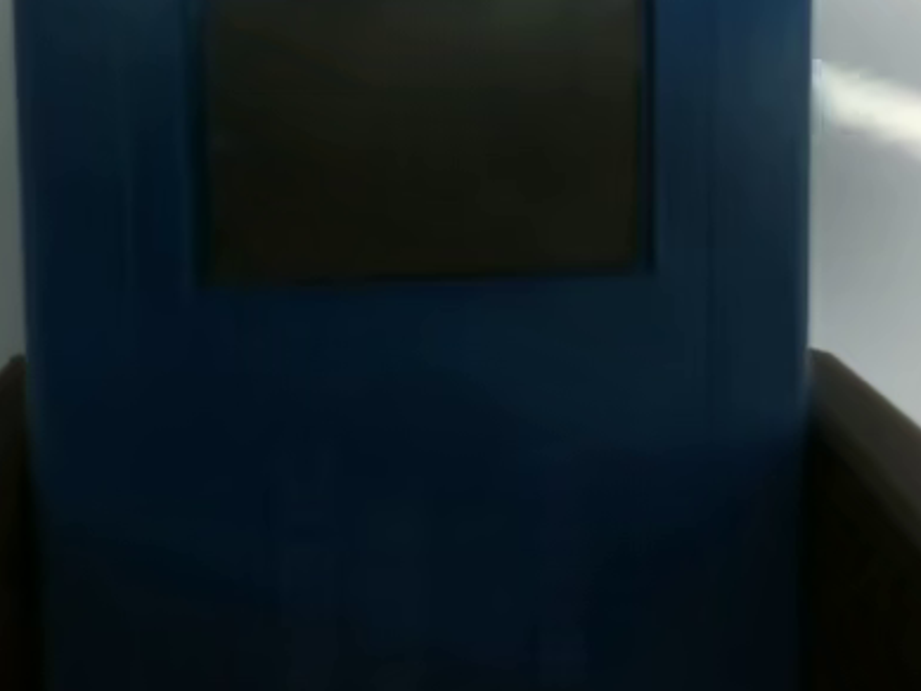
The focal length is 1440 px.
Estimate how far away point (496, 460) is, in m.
0.096
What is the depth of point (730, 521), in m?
0.099
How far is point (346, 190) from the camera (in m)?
0.093
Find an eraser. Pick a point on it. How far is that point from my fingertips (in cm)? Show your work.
Where the fingertips would meet: pixel (401, 495), depth ≈ 12.0 cm
Eraser: pixel (413, 280), depth ≈ 9.4 cm
Forward = object depth − fingertip depth = 9.4 − 12.0 = -2.6 cm
Right of the fingertips ≈ 0.0 cm
Down from the fingertips ≈ -2.0 cm
Straight-line distance = √(forward² + right² + down²) = √((-2.6)² + 0.0² + (-2.0)²) = 3.3 cm
